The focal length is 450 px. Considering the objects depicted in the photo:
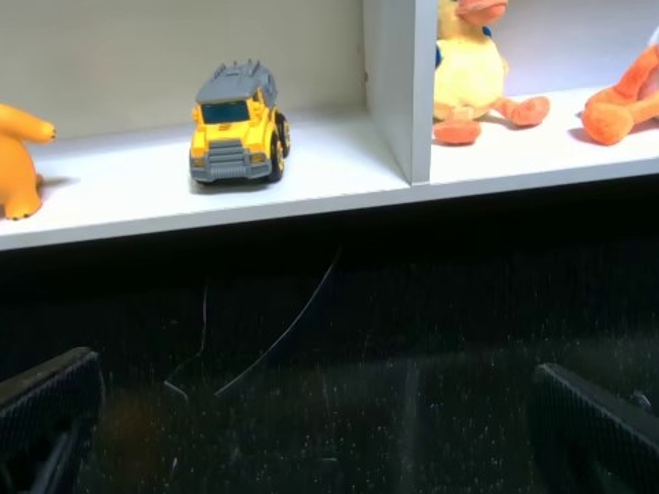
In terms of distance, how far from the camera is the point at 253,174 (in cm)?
30.3

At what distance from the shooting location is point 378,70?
14.32 inches

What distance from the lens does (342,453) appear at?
9.62 inches

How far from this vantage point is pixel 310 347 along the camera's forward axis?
312mm

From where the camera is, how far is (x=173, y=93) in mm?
434

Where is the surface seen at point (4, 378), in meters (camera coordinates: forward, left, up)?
(0.302, 0.237, -0.096)

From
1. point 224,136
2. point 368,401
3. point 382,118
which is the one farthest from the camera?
point 382,118

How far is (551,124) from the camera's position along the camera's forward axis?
0.36 metres

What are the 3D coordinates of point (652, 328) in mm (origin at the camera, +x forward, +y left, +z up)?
(308, -210, -53)

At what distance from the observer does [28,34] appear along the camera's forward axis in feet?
1.28

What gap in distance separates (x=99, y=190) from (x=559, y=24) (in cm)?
42.2

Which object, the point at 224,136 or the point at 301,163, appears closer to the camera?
the point at 224,136

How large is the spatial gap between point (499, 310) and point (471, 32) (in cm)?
20.7

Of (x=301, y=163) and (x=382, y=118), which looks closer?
(x=301, y=163)

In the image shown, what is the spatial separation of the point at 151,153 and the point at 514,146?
0.30 meters

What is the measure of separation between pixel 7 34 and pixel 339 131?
323 mm

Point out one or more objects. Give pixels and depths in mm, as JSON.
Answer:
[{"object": "yellow truck", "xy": [239, 124], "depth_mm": 309}, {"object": "yellow duck plush", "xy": [474, 76], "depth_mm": 343}]

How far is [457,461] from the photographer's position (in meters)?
0.24
